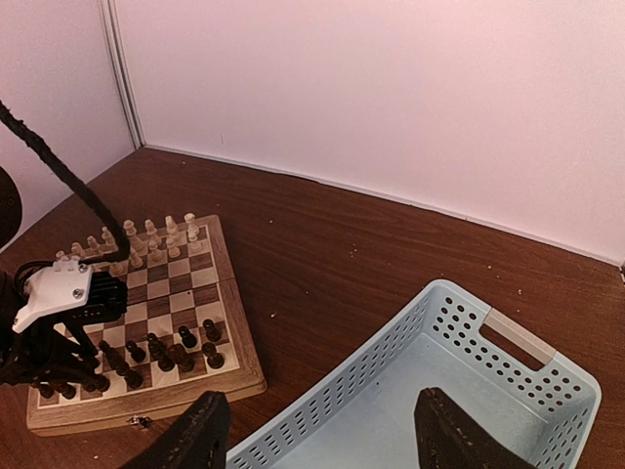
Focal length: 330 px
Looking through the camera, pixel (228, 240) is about 488 millimetres away.
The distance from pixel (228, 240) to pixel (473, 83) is 438 millimetres.
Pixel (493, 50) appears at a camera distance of 376 millimetres.
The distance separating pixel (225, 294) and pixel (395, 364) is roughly 210 millimetres.
